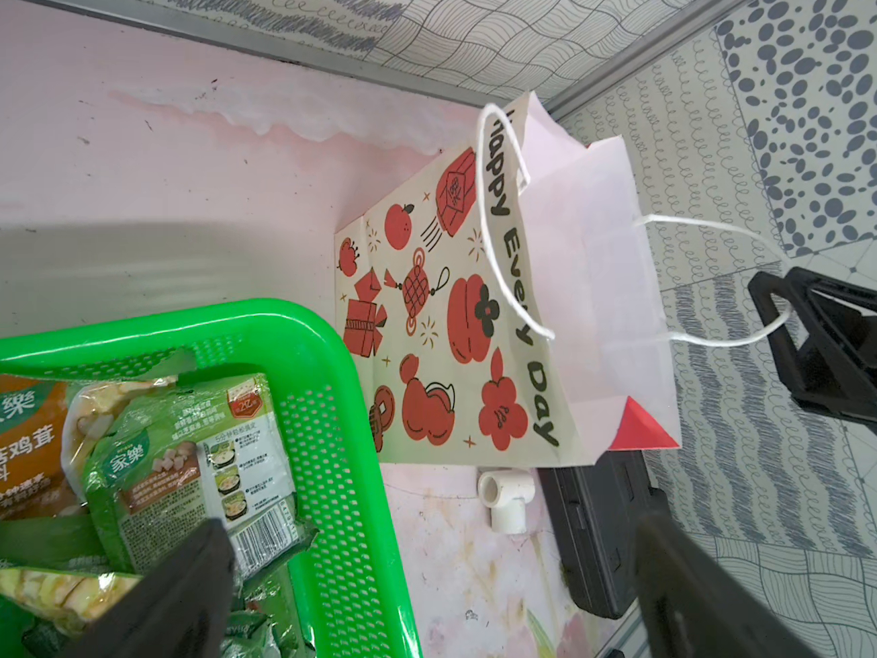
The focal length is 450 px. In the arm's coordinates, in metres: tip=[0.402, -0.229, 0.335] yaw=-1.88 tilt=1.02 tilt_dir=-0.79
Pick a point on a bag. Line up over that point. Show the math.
Bag: at (497, 240)
Going straight down, the gripper lands at: (179, 501)
Offset right in the image ≈ 0.103 m
Offset up in the image ≈ 0.131 m
Image right, in the arm's axes = (cos(yaw), sin(yaw)) = (cos(-1.88), sin(-1.88)) = (-0.304, -0.953)
Image up, in the arm's axes = (-sin(yaw), cos(yaw)) = (0.953, -0.304)
Move = offset right * image right + offset up * image up = 0.103 * (-0.304, -0.953) + 0.131 * (0.953, -0.304) = (0.094, -0.138) m
Target = tip + move = (0.402, -0.229) + (0.094, -0.138) = (0.496, -0.367) m
Distance to move = sqrt(0.094^2 + (-0.138)^2) = 0.167 m
Lined up to begin with (within 0.02 m)? 0.167 >= 0.02, so no
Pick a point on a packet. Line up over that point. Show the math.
Packet: at (189, 462)
Going straight down, the gripper lands at: (179, 501)
Offset right in the image ≈ 0.001 m
Offset up in the image ≈ 0.024 m
Image right, in the arm's axes = (cos(yaw), sin(yaw)) = (cos(-1.88), sin(-1.88)) = (-0.304, -0.953)
Image up, in the arm's axes = (-sin(yaw), cos(yaw)) = (0.953, -0.304)
Move = offset right * image right + offset up * image up = 0.001 * (-0.304, -0.953) + 0.024 * (0.953, -0.304) = (0.023, -0.008) m
Target = tip + move = (0.402, -0.229) + (0.023, -0.008) = (0.425, -0.237) m
Distance to move = sqrt(0.023^2 + (-0.008)^2) = 0.024 m
Lined up to begin with (within 0.02 m)? 0.024 >= 0.02, so no
